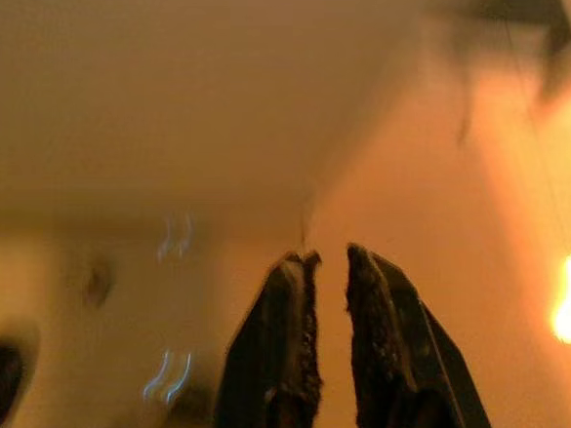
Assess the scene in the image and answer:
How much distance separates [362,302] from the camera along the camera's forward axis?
8.8cm

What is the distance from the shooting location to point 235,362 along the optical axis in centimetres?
7.6

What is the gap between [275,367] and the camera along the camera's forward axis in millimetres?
73

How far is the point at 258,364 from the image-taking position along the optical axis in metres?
0.073

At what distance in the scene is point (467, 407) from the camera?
0.067 meters

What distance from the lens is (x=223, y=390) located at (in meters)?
0.074

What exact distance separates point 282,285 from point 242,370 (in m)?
0.024

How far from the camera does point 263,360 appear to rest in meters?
0.073

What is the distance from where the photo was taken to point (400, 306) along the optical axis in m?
0.081

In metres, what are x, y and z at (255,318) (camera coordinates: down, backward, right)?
(0.022, -0.084, -0.006)

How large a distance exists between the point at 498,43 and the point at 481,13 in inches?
3.35

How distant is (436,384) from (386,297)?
0.79 inches

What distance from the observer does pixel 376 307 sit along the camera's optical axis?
8.2 centimetres

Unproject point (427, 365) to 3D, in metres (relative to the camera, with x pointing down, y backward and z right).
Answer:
(0.027, -0.070, 0.026)

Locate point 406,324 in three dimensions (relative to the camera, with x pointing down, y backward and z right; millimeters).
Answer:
(22, -78, 24)
